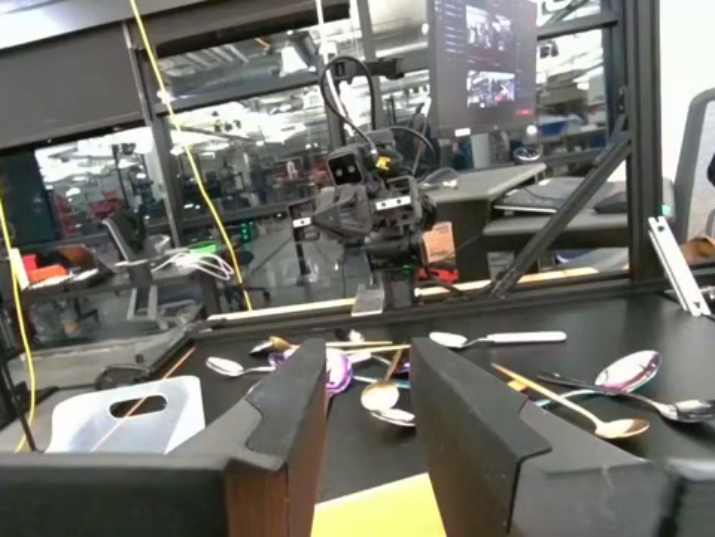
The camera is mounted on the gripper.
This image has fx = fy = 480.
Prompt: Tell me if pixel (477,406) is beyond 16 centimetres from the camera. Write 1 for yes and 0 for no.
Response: 0

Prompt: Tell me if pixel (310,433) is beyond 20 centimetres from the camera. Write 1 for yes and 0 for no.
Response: 0

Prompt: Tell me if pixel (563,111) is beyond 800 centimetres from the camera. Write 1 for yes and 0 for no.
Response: 0

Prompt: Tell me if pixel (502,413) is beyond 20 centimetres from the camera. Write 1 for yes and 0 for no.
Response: 0

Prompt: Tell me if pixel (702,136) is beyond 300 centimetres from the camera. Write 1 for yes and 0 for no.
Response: 0

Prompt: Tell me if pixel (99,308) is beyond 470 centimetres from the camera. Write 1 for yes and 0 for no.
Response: 0

